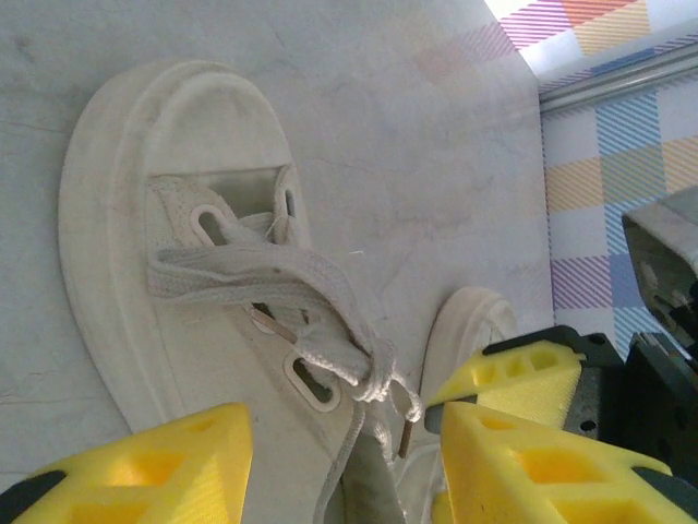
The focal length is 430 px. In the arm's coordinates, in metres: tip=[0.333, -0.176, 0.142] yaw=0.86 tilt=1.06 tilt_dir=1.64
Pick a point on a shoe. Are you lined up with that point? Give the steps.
Shoe: pixel (204, 302)
Spot straight below the gripper: (99, 395)
Gap right in the picture ≈ 0.010 m
Gap up in the picture ≈ 0.033 m
Picture right, in the arm's axes = (cos(yaw), sin(yaw)) = (cos(0.86), sin(0.86)) = (0.652, 0.758)
Picture up, in the arm's axes = (-sin(yaw), cos(yaw)) = (-0.758, 0.652)
Move = gap right · picture right + gap up · picture up = 0.010 · (0.652, 0.758) + 0.033 · (-0.758, 0.652) = (-0.018, 0.029) m
New position = tip + move = (0.333, -0.176) + (-0.018, 0.029) = (0.315, -0.147) m
Distance to move = √((-0.018)² + 0.029²) = 0.034 m
Lined up (within 0.02 m)? 0.034 ≥ 0.02, so no
